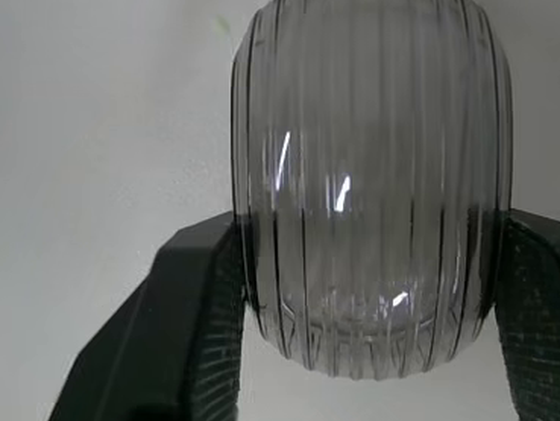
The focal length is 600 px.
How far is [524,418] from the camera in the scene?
84 mm

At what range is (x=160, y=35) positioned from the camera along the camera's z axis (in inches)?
4.28

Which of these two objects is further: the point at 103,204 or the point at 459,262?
the point at 103,204

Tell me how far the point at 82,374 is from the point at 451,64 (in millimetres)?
63

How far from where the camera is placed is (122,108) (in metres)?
0.115

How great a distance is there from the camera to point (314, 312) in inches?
3.56

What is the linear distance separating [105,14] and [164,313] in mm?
66

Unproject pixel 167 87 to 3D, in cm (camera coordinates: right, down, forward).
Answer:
(-2.1, -2.3, 11.1)

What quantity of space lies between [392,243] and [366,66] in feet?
0.084

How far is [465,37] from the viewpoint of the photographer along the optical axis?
8.7 centimetres

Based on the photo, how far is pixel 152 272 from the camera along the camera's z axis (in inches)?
2.94

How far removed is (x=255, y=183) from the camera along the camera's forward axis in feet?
0.293

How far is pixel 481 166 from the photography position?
0.086 m

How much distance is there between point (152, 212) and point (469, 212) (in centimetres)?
6.3

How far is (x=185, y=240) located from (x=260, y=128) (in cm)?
2.0

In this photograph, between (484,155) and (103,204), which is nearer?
(484,155)

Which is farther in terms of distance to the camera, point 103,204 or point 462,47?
point 103,204

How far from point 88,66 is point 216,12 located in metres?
0.027

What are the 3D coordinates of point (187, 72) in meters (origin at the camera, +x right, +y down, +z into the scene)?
(-0.017, -0.026, 0.110)

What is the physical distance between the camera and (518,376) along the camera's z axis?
0.086 m

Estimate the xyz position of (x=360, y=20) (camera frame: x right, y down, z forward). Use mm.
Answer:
(12, -28, 86)
